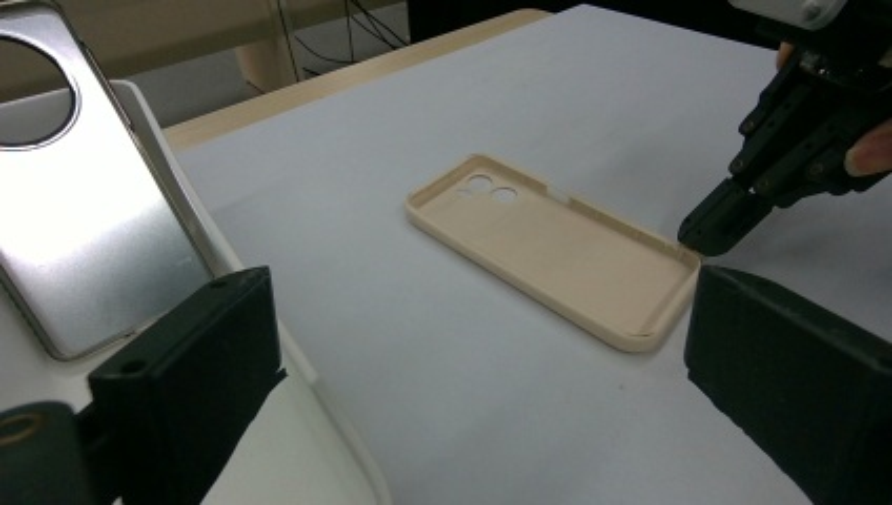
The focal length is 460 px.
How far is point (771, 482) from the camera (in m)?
0.174
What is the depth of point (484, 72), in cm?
46.2
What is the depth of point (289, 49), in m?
1.627
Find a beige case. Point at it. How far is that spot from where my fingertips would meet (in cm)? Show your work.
Where the fingertips would meet: at (484, 283), depth: about 11.4 cm
Beige case: at (611, 276), depth: about 25.2 cm
Forward = object depth - fingertip depth = 25.2 - 11.4 = 13.8 cm
Right of the fingertips: about 8.2 cm
Down from the fingertips: about 0.5 cm
Total distance = sqrt(forward^2 + right^2 + down^2) = sqrt(13.8^2 + 8.2^2 + 0.5^2) = 16.1 cm
